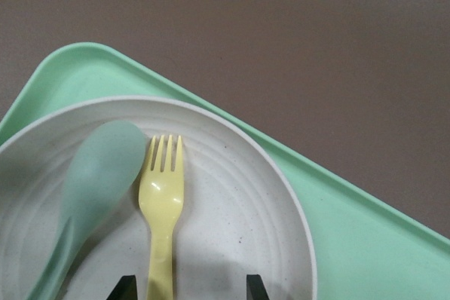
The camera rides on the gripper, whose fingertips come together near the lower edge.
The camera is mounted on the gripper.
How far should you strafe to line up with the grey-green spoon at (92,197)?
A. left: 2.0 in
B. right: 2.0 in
A
